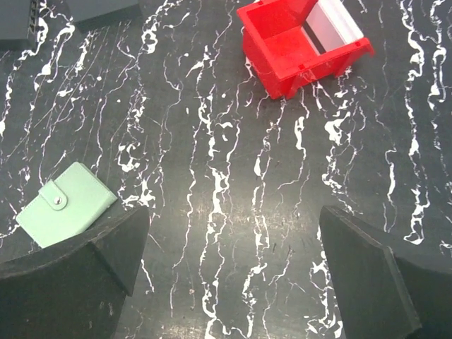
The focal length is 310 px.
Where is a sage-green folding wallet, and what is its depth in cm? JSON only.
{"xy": [73, 199], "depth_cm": 39.6}
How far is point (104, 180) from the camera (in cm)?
42.1
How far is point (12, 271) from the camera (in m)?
0.073
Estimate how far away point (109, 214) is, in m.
0.410
